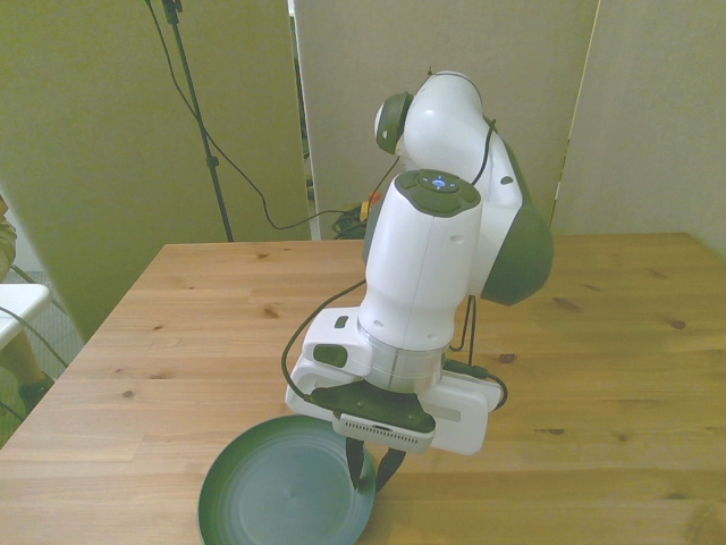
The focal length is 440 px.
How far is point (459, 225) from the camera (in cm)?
32.3
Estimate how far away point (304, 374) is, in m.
0.422
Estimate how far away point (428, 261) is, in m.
0.329
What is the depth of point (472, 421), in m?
0.410
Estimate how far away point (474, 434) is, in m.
0.415
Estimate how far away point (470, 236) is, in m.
0.330
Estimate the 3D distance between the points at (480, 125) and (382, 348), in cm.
34.7
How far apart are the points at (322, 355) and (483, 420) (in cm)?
16.0
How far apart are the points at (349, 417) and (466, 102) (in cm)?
43.2
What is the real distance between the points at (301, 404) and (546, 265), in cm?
27.4
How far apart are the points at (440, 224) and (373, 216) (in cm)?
10.0
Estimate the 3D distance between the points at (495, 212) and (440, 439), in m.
0.224
